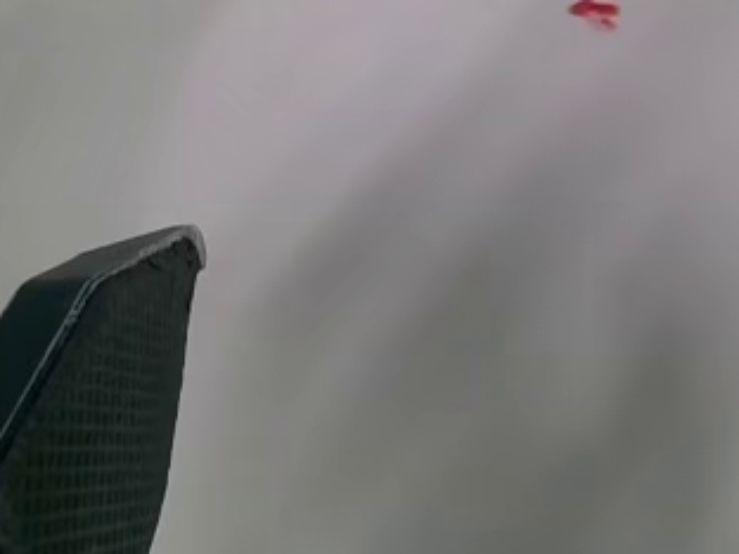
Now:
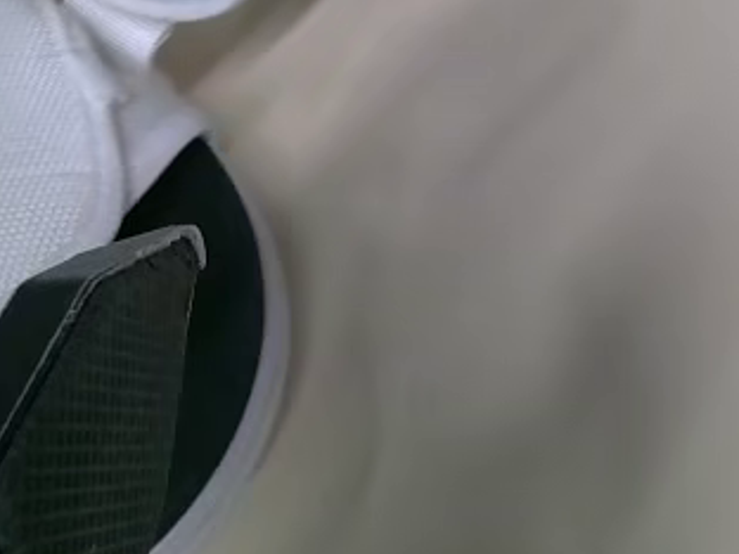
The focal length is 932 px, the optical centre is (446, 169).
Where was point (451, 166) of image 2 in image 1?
[653, 241]
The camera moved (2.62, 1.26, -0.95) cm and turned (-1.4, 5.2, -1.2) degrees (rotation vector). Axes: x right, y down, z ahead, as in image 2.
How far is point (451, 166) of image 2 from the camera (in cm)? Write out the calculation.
In image 1: (653, 241)
Lens distortion: small
Corrected for the turn = (653, 241) rotated by (1.4, -5.2, 1.2) degrees = (564, 221)
Shift in x = 564 − 451 = 113 px
Pixels from centre = 564 − 446 = 118 px
Depth = (focal length × move right − pixels from centre × move ahead) / shift = (932 × 2.62 − 118 × (-0.95)) / 113 = (2441.84 − (-112.1)) / 113 = 2553.94 / 113 = 22.6 cm
